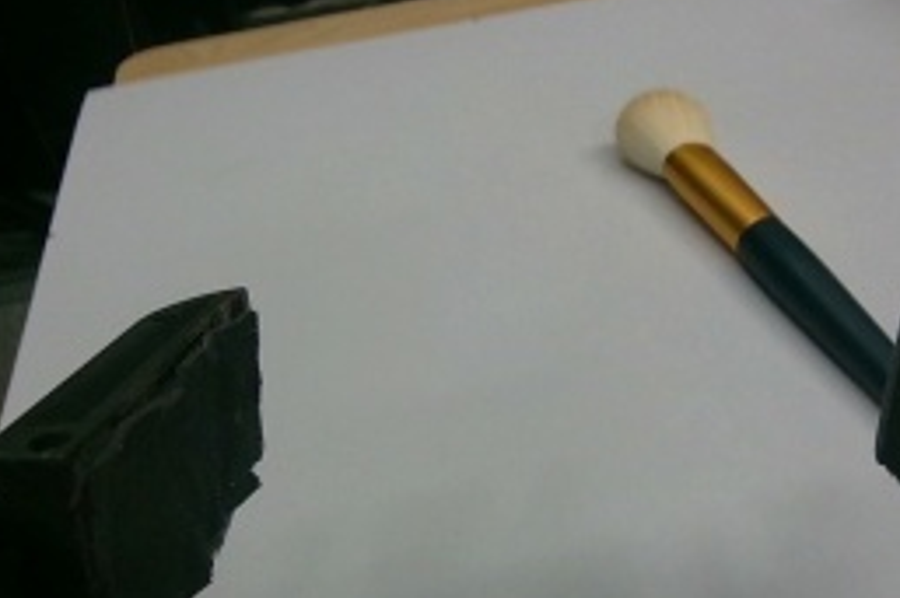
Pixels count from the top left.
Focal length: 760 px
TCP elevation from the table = 8 centimeters
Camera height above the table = 16 centimeters
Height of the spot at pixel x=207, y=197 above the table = 0 centimeters
